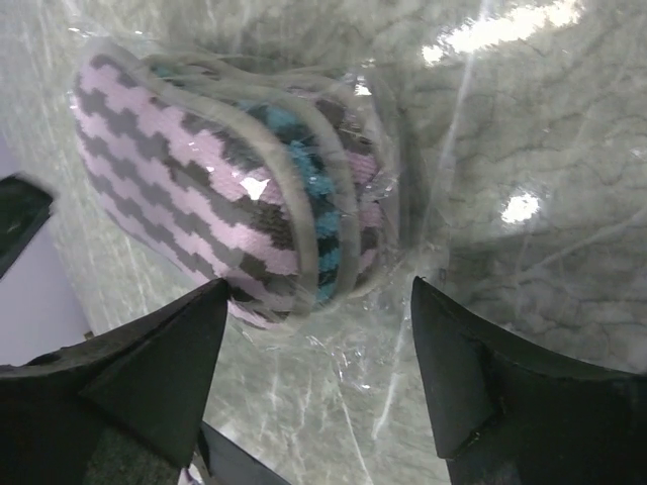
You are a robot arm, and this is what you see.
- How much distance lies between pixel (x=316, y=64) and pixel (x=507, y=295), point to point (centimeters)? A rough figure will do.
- 11 centimeters
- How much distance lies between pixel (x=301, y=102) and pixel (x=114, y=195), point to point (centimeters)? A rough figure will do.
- 11 centimeters
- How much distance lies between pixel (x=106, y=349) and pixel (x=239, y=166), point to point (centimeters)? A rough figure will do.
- 6 centimeters
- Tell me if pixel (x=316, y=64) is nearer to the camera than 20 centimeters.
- yes
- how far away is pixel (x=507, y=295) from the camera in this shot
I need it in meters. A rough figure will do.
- 0.13 meters
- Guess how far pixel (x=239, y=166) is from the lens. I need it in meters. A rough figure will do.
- 0.12 meters
